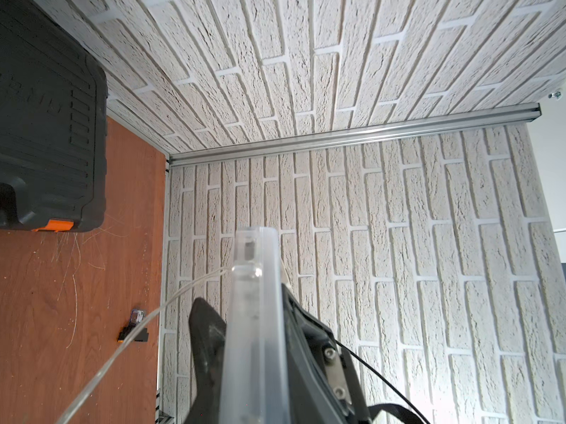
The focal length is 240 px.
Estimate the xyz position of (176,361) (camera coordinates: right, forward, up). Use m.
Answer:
(-0.308, 0.642, -0.404)

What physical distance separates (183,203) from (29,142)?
0.470 m

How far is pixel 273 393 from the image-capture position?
0.234ft

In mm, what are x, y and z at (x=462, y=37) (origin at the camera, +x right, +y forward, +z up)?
(278, 421, 257)

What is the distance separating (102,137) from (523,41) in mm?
702

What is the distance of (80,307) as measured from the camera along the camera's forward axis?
0.388 metres

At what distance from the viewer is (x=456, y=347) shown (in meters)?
0.571

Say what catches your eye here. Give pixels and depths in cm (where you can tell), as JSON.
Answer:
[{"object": "black case", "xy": [5, 110], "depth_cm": 24.3}, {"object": "string light", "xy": [93, 383]}, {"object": "orange latch", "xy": [55, 224], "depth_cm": 29.6}, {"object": "brick wall", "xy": [398, 257], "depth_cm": 61.9}, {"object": "wooden tabletop", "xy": [12, 312], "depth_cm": 29.0}]

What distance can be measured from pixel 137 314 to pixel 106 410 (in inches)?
6.84

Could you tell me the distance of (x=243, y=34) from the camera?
373 millimetres

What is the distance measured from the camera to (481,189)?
623 mm

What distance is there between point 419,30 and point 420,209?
367mm

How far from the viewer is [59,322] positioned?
1.148 ft

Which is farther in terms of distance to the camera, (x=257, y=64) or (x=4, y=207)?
(x=257, y=64)

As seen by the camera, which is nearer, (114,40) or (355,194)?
(114,40)

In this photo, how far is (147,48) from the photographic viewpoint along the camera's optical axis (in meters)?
0.373

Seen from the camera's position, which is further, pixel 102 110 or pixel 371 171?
pixel 371 171

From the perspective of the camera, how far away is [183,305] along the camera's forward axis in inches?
26.26
